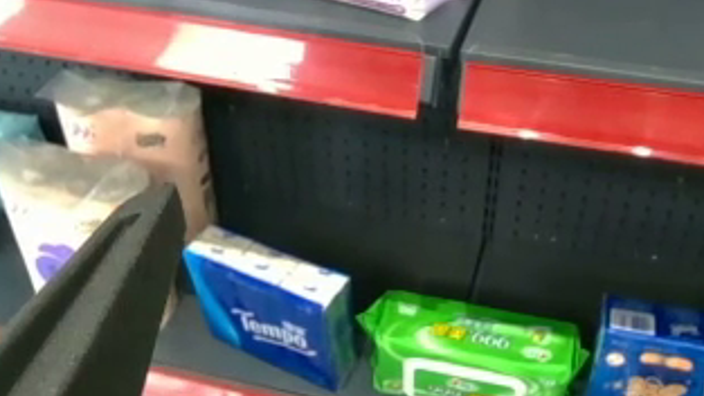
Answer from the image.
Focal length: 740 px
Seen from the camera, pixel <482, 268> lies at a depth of 82.8 cm.
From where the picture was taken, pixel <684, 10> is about 47.2 cm away.
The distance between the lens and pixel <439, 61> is 44.1 cm.
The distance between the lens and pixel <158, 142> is 69.3 cm.
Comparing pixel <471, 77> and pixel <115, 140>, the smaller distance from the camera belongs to pixel <471, 77>.
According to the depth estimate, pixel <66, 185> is 67.3 cm from the camera.
